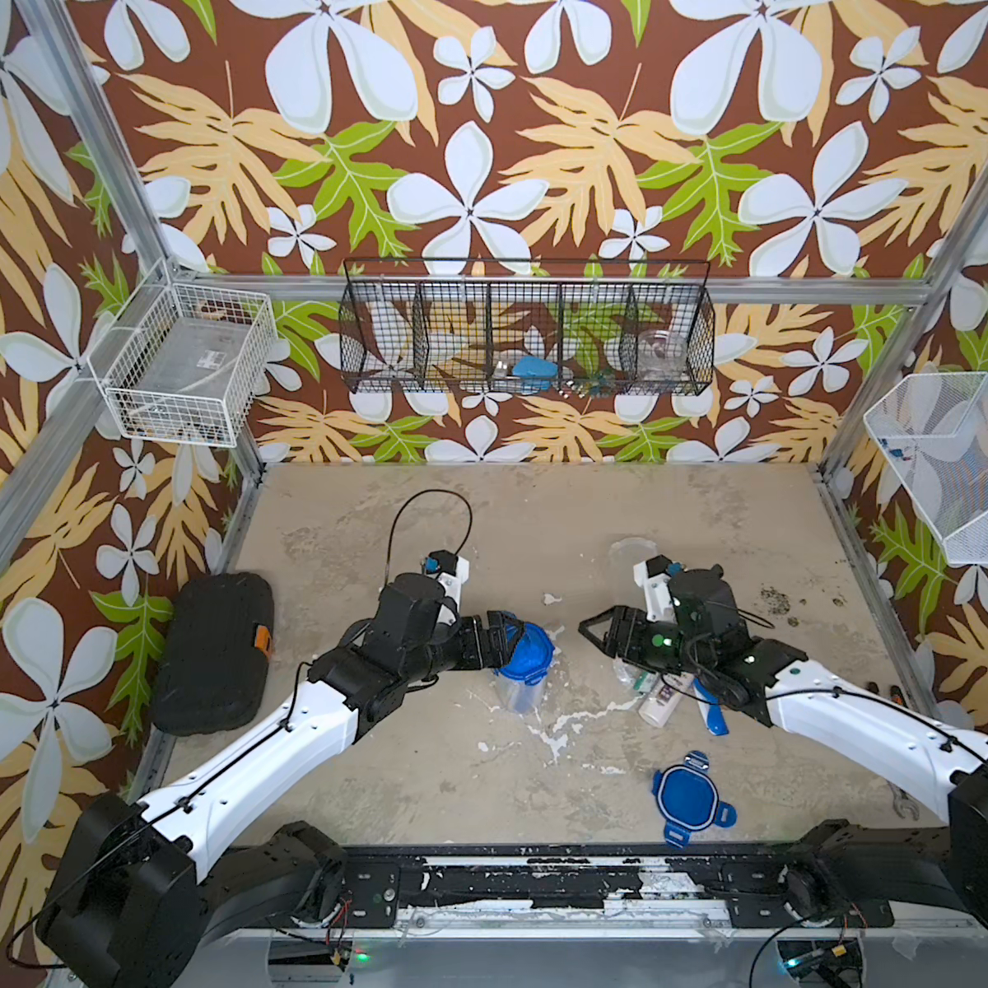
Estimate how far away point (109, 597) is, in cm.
82.9
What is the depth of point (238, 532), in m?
1.19
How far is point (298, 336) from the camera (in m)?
1.04
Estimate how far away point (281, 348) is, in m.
1.06
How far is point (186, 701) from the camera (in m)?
0.86
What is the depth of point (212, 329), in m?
0.96
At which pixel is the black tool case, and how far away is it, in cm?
(216, 651), 90.0 cm
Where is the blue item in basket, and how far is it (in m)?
(535, 370), 0.960 m
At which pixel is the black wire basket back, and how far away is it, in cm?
(450, 325), 101.6 cm
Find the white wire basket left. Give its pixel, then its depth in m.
(182, 363), 0.868 m
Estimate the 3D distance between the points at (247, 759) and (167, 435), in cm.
51.3
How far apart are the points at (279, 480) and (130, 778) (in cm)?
58.9
